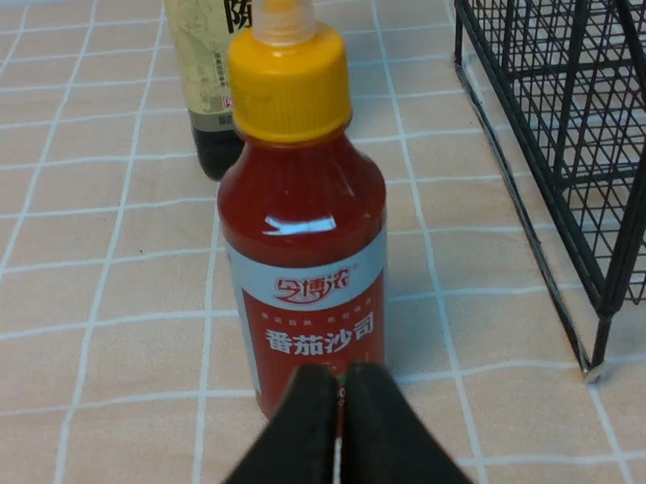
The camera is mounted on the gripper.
| the spot at pixel (435, 332) vs the spot at pixel (488, 163) nearer | The spot at pixel (435, 332). |
| the spot at pixel (425, 108) range from camera | 424 mm. |
| less depth (the spot at pixel (341, 337) vs the spot at pixel (448, 211)) | The spot at pixel (341, 337). |
| closer one (the spot at pixel (131, 71), the spot at pixel (489, 310)) | The spot at pixel (489, 310). |
| distance from the spot at pixel (489, 310) to the spot at pixel (435, 332) | 26 mm. |
